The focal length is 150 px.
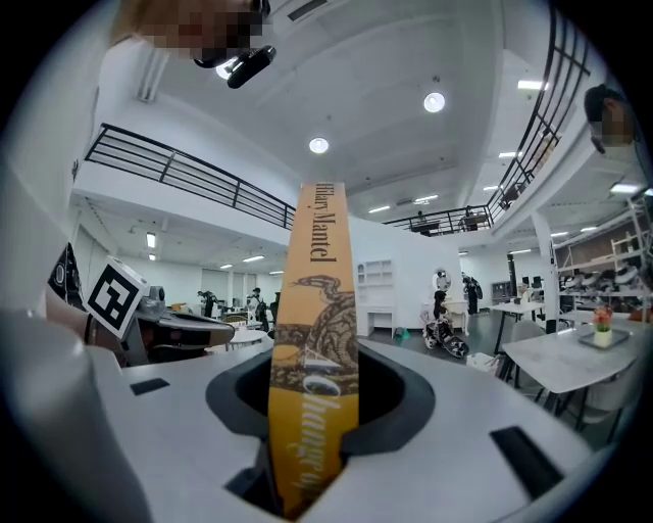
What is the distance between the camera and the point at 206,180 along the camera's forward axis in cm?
243.7

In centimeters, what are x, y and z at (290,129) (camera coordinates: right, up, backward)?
(-96.2, 398.6, -366.1)

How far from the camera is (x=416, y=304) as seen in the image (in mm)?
3388

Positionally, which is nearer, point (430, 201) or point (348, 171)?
point (348, 171)

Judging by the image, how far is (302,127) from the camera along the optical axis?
3654 millimetres

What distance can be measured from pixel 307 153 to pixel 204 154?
337.7 cm

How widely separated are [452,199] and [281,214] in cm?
883.9

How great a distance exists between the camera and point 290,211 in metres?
4.390

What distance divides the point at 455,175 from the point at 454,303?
238.55 inches

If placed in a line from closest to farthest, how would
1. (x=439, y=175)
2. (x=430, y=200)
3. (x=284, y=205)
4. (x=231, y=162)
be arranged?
(x=231, y=162)
(x=284, y=205)
(x=439, y=175)
(x=430, y=200)

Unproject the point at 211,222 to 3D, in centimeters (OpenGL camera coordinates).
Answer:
(-198.2, 74.5, -235.9)

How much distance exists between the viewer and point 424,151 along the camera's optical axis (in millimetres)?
4314

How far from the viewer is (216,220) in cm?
244.2

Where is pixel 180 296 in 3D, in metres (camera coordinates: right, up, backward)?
(-6.216, -1.430, -5.221)

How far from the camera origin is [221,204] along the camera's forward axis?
2543 millimetres

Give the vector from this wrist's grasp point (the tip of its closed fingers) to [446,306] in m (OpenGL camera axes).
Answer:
(2.632, -0.862, -2.597)

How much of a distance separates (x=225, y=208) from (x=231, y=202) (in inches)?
15.52

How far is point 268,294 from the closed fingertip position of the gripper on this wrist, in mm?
8605

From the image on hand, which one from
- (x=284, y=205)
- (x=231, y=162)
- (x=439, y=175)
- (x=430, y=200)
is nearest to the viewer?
(x=231, y=162)

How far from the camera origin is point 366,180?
20.389 ft

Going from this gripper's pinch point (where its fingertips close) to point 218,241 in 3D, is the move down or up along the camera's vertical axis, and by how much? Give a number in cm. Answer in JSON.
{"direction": "up", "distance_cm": 64.0}

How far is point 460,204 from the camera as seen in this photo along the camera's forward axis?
6.133 m

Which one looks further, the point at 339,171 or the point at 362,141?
the point at 339,171

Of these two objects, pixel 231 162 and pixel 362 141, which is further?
pixel 362 141

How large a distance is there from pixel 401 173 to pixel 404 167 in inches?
13.90

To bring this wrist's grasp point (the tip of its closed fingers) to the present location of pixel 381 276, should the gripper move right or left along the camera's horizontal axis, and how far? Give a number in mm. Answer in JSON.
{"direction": "right", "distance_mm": 1520}

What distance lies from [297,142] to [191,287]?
731.5 centimetres
